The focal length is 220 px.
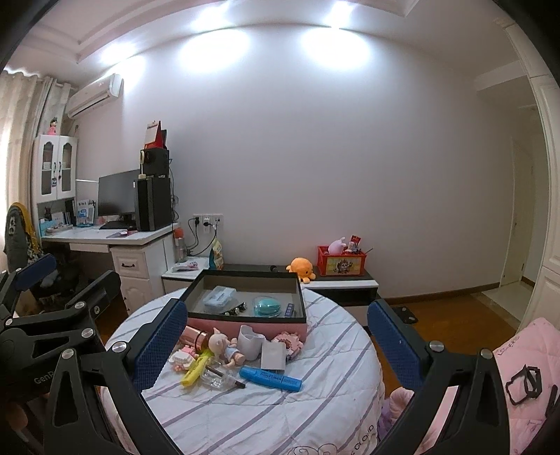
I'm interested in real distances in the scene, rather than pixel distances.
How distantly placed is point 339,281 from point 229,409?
4.100 ft

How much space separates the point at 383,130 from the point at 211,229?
5.248 ft

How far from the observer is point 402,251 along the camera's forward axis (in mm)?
1645

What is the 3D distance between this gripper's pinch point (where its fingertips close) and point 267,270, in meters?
1.43

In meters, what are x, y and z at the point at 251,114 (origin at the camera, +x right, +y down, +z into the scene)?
(-0.183, -0.942, 1.428)

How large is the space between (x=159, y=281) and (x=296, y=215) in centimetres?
109.2

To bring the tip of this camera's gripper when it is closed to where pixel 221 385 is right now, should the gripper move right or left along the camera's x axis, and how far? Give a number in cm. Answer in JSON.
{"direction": "left", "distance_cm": 8.6}

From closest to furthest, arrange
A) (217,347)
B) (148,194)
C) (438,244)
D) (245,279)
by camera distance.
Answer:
1. (217,347)
2. (245,279)
3. (148,194)
4. (438,244)

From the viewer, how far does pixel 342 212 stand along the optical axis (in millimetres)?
1585

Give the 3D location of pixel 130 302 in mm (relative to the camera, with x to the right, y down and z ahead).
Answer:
(-1004, 435, 1210)

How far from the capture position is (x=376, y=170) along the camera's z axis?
1501 mm

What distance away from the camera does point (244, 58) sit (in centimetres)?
130.2

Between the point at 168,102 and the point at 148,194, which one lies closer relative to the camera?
the point at 148,194

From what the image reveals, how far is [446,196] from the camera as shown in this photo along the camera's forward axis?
151.6 cm

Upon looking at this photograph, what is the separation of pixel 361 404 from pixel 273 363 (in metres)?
0.16

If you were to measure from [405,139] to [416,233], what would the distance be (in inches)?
32.25

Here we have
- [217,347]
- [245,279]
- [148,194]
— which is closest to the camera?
[217,347]

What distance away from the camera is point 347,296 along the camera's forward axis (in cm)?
132.8

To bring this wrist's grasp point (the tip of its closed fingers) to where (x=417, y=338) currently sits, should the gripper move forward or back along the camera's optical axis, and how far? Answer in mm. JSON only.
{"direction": "back", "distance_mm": 61}

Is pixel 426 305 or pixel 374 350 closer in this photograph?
pixel 374 350

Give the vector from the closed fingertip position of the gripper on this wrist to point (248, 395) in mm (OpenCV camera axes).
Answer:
(-42, 200, 134)

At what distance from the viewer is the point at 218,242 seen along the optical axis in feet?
5.22

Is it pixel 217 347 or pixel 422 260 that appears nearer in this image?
pixel 217 347

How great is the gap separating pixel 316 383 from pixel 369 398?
0.09m

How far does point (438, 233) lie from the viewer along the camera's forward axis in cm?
159.8

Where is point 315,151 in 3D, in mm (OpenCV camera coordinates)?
(299, -651, 1484)

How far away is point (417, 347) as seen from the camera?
6.4 cm
